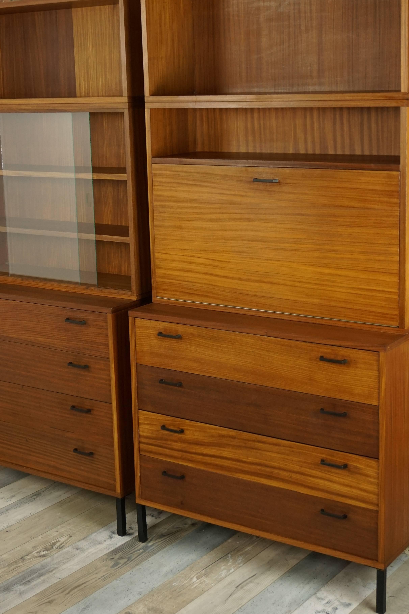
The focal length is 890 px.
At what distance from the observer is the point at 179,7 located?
3.15 metres

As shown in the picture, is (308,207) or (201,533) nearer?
(308,207)

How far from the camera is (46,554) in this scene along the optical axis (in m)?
3.23

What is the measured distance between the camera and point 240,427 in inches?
116

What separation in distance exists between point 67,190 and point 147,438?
99 cm

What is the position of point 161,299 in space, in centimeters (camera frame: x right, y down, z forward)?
(-15, -3, 319)

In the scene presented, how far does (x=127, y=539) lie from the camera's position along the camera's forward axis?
10.9 feet

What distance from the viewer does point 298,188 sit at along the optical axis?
278 centimetres

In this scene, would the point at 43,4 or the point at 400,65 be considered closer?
the point at 400,65

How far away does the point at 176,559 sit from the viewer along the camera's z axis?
10.4 feet

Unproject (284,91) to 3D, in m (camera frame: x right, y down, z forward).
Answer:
(0.28, -0.76, 3.10)

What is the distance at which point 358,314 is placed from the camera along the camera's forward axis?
2.77m

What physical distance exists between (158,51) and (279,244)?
2.73 feet

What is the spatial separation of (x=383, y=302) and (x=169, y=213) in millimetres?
825

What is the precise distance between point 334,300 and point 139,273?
810mm

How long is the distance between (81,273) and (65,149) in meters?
0.48

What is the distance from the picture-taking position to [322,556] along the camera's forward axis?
316cm

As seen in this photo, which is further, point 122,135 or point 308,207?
point 122,135

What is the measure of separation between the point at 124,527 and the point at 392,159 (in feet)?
5.42

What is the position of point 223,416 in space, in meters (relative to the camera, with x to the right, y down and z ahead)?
(0.06, 0.36, 2.97)

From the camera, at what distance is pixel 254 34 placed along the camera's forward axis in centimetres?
312
